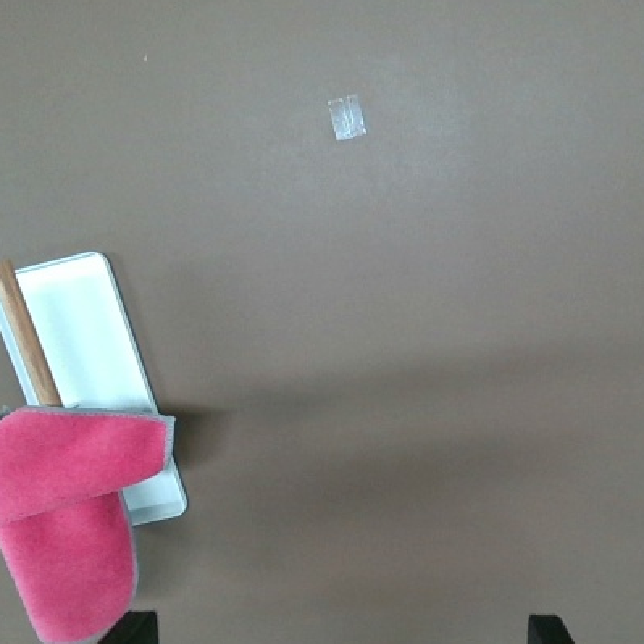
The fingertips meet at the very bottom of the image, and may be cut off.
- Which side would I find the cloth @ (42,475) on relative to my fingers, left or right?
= left
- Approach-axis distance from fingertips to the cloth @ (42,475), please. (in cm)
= 25
